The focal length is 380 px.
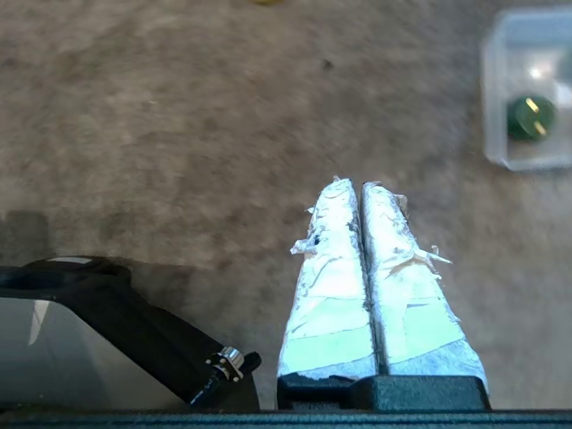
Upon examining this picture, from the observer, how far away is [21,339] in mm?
335

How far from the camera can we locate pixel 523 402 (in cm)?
55.1

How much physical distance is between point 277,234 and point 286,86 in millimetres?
206

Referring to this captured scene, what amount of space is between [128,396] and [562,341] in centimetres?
57.4

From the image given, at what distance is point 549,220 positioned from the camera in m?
0.510

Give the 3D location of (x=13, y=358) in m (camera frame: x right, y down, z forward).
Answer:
(-0.224, 0.119, 0.340)

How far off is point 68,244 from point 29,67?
251mm

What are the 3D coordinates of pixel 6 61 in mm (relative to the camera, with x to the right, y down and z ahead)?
(-383, -211, 571)

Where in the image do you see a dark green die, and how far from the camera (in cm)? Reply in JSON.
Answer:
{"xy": [529, 117], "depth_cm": 44.9}

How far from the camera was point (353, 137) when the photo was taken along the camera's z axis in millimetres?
527

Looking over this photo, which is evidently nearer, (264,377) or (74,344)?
(74,344)

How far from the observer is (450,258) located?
530 millimetres

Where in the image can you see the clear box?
(493, 101)

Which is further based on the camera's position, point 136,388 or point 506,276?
point 506,276

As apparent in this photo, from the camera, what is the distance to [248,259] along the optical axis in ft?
1.844

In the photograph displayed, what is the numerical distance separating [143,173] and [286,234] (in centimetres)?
21.9

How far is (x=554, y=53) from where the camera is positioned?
0.483 metres

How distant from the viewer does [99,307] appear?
34.0 cm
